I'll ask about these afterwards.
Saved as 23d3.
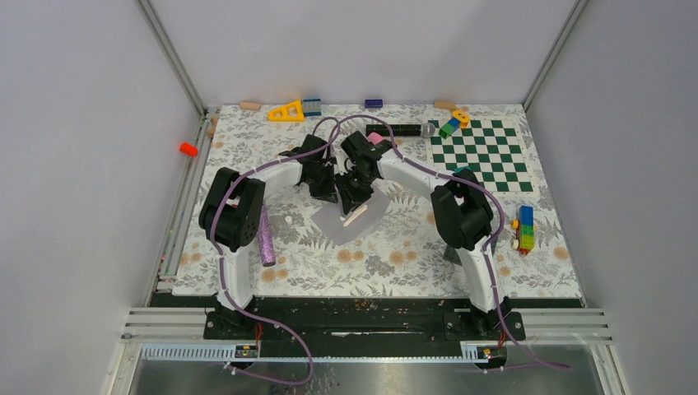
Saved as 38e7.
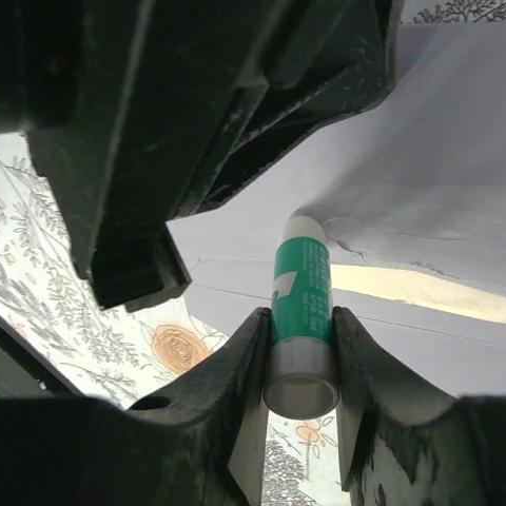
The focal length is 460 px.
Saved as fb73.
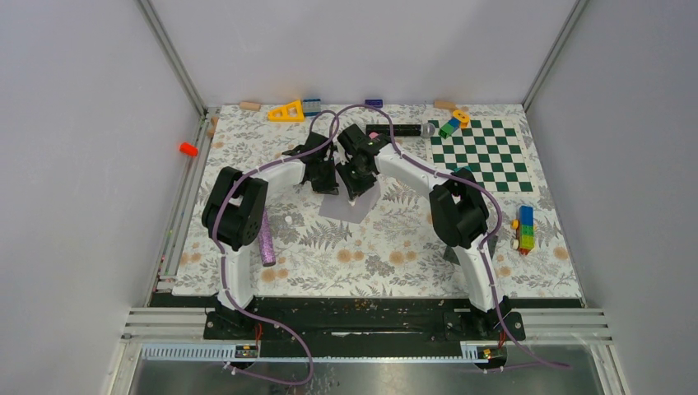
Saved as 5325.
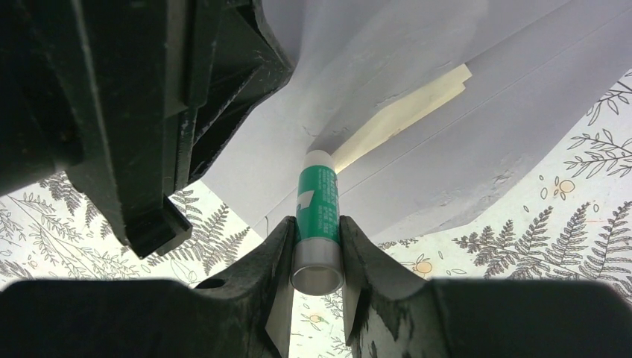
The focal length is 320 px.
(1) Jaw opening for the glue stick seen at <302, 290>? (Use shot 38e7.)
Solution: 0.017 m.
